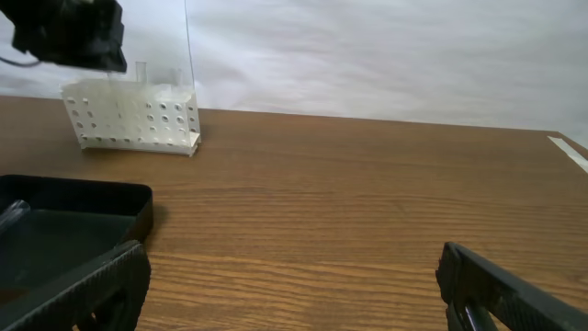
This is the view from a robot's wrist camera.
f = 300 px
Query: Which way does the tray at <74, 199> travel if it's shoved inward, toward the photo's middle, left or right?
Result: right
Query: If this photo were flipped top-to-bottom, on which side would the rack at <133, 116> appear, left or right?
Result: left
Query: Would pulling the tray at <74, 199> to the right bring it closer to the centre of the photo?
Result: yes
